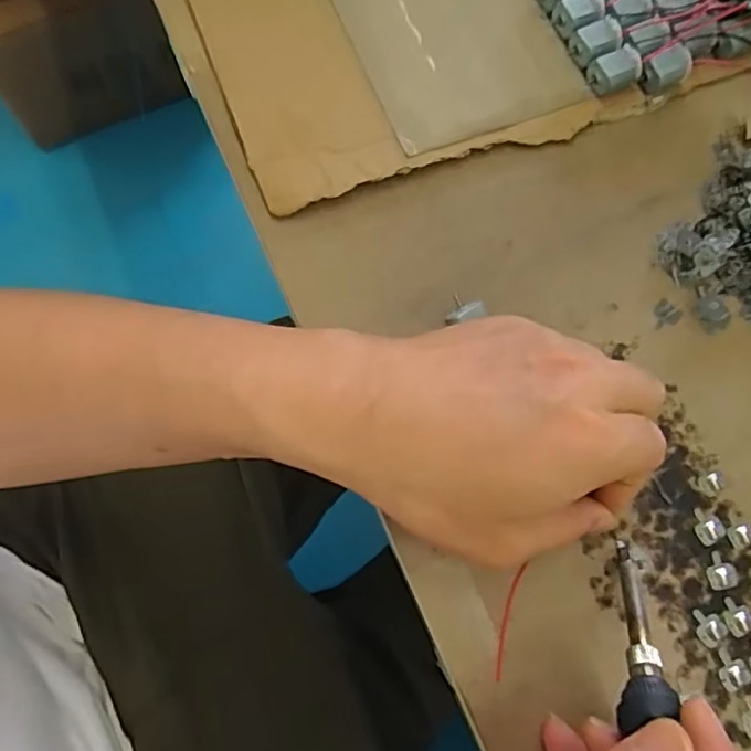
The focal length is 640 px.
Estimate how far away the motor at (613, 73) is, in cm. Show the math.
Edge pixels: (588, 84), (641, 58)
Actual size ≈ 3.0 cm
Size in the image = √((641 − 588)² + (84 − 58)²) = 59 px
Distance from the camera = focal length × actual size ÷ size in the image = 640 × 3.0 ÷ 59 = 32.5 cm
